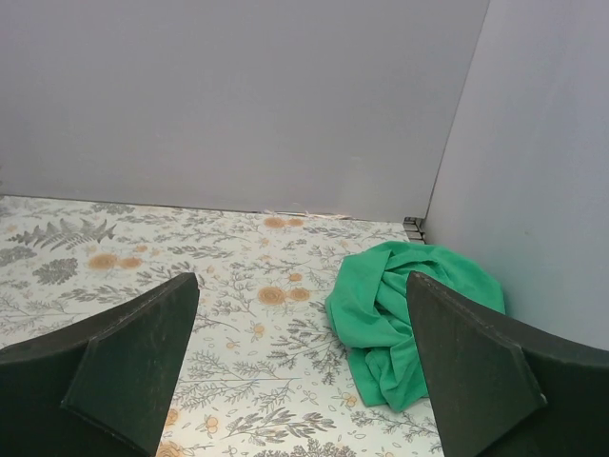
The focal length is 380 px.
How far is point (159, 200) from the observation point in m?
0.745

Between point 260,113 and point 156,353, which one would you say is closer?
point 156,353

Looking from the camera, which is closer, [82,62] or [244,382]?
[244,382]

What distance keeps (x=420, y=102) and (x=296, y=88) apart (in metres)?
0.217

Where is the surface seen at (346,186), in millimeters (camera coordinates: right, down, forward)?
(82, -92, 736)

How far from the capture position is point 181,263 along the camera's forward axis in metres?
0.573

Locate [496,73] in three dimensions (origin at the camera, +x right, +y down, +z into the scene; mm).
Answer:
(278, -231, 538)

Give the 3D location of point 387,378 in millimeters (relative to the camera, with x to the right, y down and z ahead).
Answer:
(86, 152, 389)

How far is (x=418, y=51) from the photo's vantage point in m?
0.608

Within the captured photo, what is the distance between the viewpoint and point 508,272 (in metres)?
0.471

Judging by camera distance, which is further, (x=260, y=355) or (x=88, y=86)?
(x=88, y=86)

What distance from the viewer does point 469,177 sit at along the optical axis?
23.33 inches

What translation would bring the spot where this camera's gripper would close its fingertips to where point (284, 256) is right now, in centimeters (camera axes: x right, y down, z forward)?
(-3.3, 1.9, 46.3)

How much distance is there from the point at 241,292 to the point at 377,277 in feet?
0.631

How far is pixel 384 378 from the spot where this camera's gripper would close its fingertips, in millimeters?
288

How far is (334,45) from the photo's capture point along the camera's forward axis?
603mm

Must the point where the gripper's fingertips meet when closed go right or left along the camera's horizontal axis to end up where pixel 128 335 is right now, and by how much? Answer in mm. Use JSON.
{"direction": "left", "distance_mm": 42}

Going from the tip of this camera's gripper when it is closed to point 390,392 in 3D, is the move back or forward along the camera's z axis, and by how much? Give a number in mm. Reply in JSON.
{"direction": "forward", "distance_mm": 232}

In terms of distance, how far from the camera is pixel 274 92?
64.1cm

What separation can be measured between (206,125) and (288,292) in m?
0.344

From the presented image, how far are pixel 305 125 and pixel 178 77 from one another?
230 mm

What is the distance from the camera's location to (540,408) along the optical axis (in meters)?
0.064

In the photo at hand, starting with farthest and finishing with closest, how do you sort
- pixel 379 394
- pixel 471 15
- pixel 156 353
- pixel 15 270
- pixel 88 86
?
pixel 88 86 > pixel 471 15 > pixel 15 270 > pixel 379 394 > pixel 156 353

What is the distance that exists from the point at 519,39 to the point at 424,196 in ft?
1.055

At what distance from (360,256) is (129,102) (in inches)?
18.86

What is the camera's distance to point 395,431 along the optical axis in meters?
0.374

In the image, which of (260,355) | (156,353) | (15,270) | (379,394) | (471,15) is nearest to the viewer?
(156,353)
